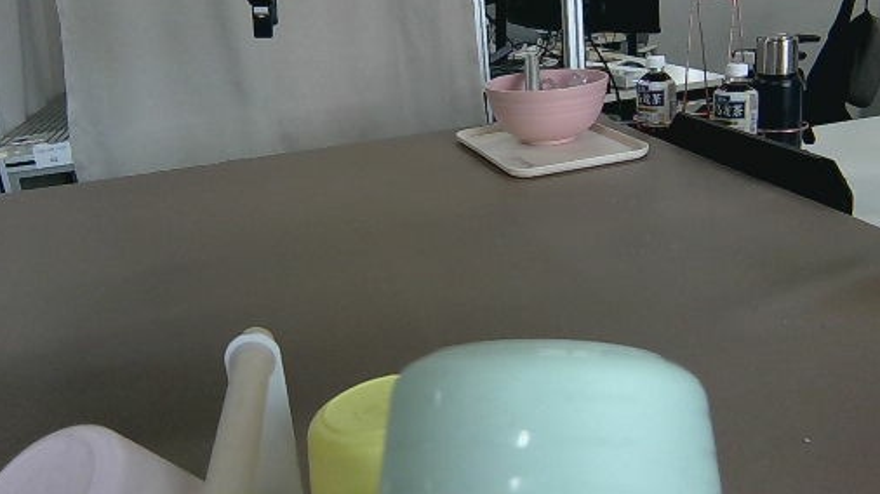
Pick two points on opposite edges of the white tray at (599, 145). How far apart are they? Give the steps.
Real size ~ 26.1 cm
Edges: (473, 150), (647, 150)
Apparent size = 647 - 473 = 174 px
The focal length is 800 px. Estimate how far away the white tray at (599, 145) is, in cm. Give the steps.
Distance from the camera = focal length * real size / apparent size = 800 * 26.1 / 174 = 120.0 cm
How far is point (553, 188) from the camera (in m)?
1.052
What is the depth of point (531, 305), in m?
0.718
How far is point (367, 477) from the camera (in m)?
0.255
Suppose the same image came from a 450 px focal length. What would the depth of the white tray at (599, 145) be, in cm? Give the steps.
Distance from the camera = focal length * real size / apparent size = 450 * 26.1 / 174 = 67.5 cm
